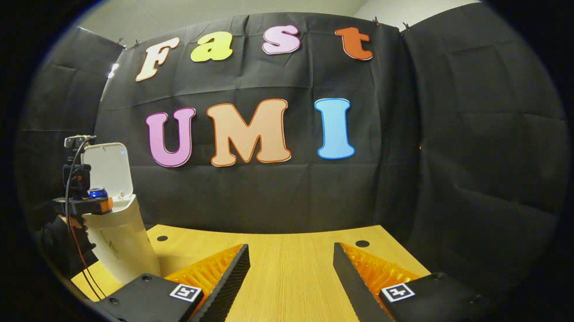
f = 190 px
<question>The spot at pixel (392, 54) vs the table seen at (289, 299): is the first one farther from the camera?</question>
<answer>yep</answer>
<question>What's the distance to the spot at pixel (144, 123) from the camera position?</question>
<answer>about 30.1 inches</answer>
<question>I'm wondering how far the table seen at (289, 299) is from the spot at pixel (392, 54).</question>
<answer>about 52.9 inches</answer>
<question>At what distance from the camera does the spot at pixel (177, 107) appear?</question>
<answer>about 30.8 inches</answer>
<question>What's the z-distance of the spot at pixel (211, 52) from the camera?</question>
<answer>about 31.3 inches</answer>
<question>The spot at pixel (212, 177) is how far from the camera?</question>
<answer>about 31.8 inches</answer>
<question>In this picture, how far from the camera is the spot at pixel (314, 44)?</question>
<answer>about 32.0 inches</answer>
